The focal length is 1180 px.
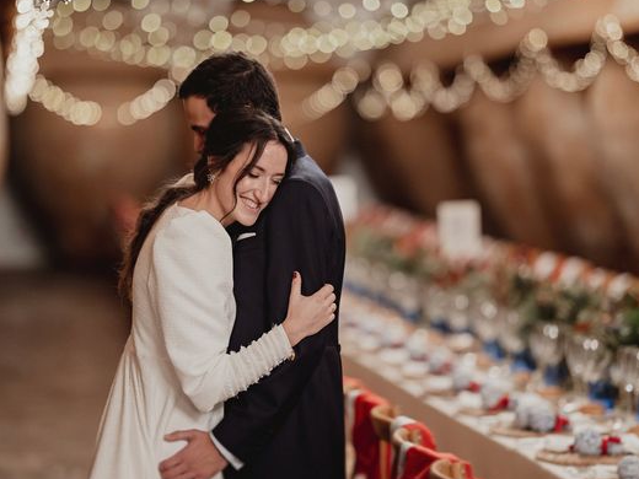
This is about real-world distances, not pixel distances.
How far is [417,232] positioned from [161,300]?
286 inches

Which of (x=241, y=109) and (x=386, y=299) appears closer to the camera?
(x=241, y=109)

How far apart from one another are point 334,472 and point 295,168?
0.75 meters

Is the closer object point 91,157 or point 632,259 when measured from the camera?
point 632,259

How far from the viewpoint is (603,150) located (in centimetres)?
888

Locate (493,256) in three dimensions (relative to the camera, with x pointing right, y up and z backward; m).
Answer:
(1.22, -0.12, -8.27)

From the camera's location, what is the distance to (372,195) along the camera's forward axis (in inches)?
609

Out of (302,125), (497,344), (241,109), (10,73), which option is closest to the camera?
(241,109)

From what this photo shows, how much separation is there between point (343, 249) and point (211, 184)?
38cm

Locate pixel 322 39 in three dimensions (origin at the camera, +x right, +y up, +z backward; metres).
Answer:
(0.03, 1.83, -10.85)

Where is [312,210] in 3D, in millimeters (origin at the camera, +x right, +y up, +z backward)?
(-16, 68, -2786)

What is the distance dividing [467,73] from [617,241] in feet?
8.11

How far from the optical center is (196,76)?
2945 mm

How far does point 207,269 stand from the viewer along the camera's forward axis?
104 inches

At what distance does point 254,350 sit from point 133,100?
39.6ft

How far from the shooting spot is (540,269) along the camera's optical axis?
313 inches

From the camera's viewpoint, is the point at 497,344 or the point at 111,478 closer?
the point at 111,478

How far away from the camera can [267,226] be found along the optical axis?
2812 mm

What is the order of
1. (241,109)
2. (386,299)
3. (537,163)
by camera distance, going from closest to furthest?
(241,109) < (386,299) < (537,163)

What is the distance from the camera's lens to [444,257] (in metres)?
7.47

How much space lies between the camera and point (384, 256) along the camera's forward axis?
794 centimetres

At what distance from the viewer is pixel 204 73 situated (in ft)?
9.62

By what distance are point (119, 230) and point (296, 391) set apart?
8.74 m
